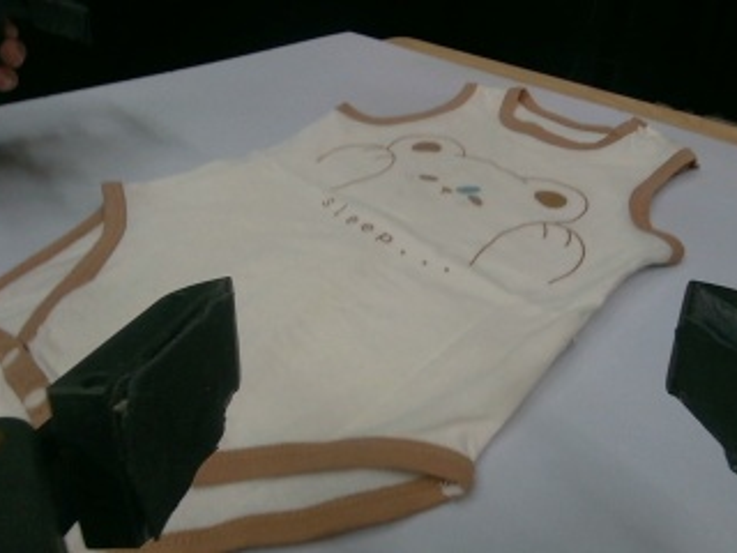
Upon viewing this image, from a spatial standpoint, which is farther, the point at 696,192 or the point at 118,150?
the point at 118,150

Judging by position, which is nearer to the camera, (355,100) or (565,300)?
(565,300)

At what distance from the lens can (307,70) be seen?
1.807 feet

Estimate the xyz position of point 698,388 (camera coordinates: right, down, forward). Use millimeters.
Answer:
(54, 18, 78)

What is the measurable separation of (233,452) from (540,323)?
0.141 m

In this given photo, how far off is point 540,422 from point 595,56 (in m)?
1.601

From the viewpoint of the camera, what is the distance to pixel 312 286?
0.847ft

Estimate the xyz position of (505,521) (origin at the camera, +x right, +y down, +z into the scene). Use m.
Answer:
(0.045, 0.081, 0.162)

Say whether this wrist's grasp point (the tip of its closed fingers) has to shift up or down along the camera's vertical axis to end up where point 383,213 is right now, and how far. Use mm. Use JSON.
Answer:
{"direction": "up", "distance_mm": 46}

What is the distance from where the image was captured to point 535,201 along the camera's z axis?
0.318 meters

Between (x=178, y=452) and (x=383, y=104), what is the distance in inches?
17.26

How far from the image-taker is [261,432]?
193mm

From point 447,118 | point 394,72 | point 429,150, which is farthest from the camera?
point 394,72

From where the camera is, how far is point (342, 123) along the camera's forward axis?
42.0 cm

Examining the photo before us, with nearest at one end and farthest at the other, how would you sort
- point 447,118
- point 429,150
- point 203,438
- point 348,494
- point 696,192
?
point 203,438, point 348,494, point 696,192, point 429,150, point 447,118

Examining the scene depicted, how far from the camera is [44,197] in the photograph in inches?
13.99

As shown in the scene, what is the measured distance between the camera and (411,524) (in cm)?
16.4

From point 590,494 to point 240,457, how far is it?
124mm

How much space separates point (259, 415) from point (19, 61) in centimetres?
33.0

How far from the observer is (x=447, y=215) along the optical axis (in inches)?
12.18

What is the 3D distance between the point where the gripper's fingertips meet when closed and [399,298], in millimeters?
137

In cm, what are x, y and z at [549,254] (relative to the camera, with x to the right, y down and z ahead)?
(10.1, -1.2, 27.2)

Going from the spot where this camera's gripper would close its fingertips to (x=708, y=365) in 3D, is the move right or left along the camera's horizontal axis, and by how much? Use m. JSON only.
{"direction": "right", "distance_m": 0.038}

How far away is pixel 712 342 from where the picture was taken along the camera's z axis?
75mm

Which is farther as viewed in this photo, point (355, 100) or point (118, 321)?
point (355, 100)

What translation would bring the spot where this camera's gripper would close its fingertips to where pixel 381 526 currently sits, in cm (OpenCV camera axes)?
(-1.2, 7.6, 5.2)

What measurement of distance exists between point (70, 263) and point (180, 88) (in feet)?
0.977
